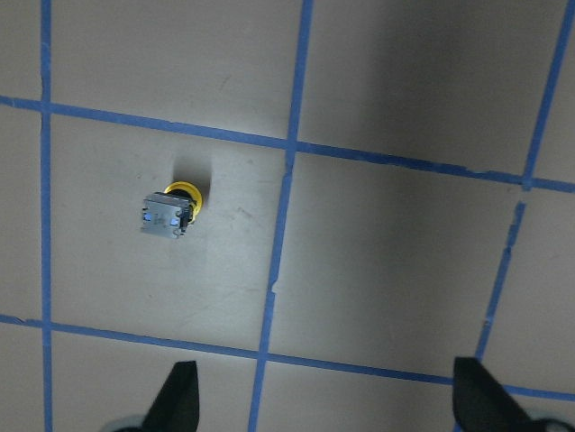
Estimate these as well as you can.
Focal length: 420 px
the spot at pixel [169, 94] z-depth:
40.5 centimeters
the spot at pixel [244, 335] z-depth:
47.1 centimeters
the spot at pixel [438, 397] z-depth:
49.0 centimeters
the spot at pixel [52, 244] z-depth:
44.5 centimeters
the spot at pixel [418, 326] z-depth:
46.6 centimeters
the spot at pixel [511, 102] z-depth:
40.5 centimeters
